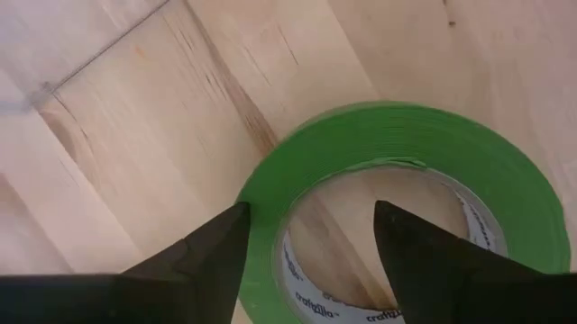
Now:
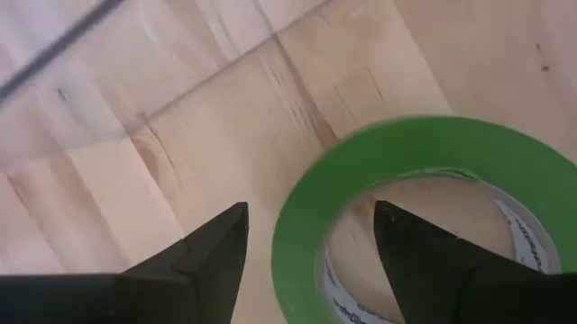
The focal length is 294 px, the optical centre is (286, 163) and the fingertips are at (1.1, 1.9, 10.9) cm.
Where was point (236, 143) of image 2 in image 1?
[153, 115]
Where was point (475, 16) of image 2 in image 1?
out of view
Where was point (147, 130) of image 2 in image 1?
[55, 102]
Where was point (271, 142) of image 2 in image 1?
[188, 113]
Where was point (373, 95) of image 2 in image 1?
[287, 58]
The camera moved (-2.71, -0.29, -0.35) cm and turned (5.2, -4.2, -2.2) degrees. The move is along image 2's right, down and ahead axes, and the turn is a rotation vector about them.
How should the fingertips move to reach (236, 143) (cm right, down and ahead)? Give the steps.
Match in image 1: (153, 115)
Lens distortion: small
Without the rotation = (153, 115) rotated by (-5.2, 4.2, 2.2) degrees = (181, 139)
Parallax in x = 181 - 236 = -55 px
Pixels from centre = 181 - 286 = -105 px
Depth = (focal length × move right - pixels from centre × move ahead) / parallax = (294 × (-2.71) - (-105) × (-0.35)) / (-55) = (-796.74 - 36.75) / (-55) = -833.49 / (-55) = 15.2 cm
Right of the camera = (x - centre x) × depth / focal length = (236 - 286) × 15.2 / 294 = -2.6 cm
Down from the camera = (y - centre y) × depth / focal length = (143 - 163) × 15.2 / 294 = -1.0 cm
From the fingertips = (right, down, depth) - fingertips = (-2.6, -1.0, 15.2) - (1.1, 1.9, 10.9) = (-3.7, -2.9, 4.3) cm
Is that point where the fingertips would close? no
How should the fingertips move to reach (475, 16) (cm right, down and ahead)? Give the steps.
Match in image 1: out of view, so can't triangulate
Depth ≈ 11.3 cm
Right of the camera ≈ 7.4 cm
Down from the camera ≈ -5.8 cm
From the fingertips = (right, down, depth) - fingertips = (7.4, -5.8, 11.3) - (1.1, 1.9, 10.9) = (6.3, -7.7, 0.4) cm
Is that point where the fingertips would close? no
